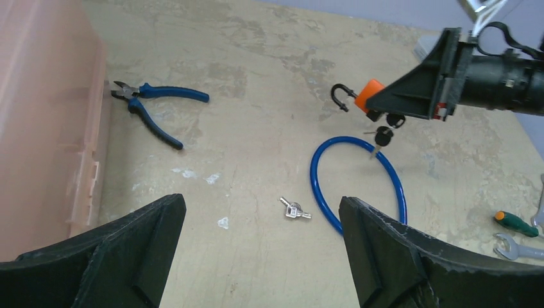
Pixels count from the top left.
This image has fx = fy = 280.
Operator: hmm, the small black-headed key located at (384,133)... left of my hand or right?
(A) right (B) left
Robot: (A)
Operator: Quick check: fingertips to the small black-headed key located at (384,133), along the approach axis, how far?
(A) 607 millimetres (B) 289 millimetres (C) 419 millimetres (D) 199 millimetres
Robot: (D)
